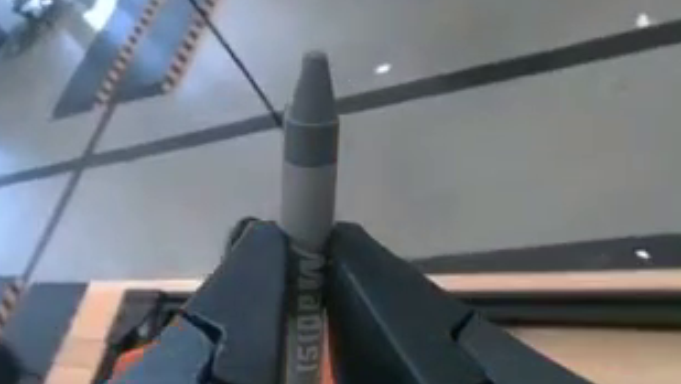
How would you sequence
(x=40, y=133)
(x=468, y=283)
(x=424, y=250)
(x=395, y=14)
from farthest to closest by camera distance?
(x=40, y=133) → (x=395, y=14) → (x=424, y=250) → (x=468, y=283)

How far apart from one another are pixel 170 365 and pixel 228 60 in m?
2.738

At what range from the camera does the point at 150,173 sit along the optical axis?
257.3cm

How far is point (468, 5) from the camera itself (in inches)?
81.65

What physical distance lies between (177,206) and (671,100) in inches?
57.97

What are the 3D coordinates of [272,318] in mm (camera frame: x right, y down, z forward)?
(-7, 13, 75)

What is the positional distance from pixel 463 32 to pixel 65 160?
75.16 inches

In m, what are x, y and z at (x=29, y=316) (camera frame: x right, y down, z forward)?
(-1.118, 0.450, 2.491)

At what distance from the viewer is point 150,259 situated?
227.5cm

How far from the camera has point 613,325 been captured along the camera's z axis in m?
0.480

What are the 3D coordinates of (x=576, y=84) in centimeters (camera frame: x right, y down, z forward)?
(53.1, -24.8, 170.1)

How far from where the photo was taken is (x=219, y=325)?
0.072 metres

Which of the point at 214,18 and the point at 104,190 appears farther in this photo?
the point at 214,18

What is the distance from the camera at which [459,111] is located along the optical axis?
1872mm

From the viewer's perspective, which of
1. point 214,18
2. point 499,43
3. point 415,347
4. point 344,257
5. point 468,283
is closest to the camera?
point 415,347

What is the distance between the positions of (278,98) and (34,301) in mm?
1167

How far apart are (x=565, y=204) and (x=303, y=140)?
1.521m

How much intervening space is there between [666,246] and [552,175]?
750 millimetres

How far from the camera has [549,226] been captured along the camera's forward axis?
1.540 meters

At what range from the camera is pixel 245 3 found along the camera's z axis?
2898mm

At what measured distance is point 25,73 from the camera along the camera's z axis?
403.6cm

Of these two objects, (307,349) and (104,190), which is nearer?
(307,349)

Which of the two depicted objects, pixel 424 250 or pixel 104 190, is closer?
pixel 424 250
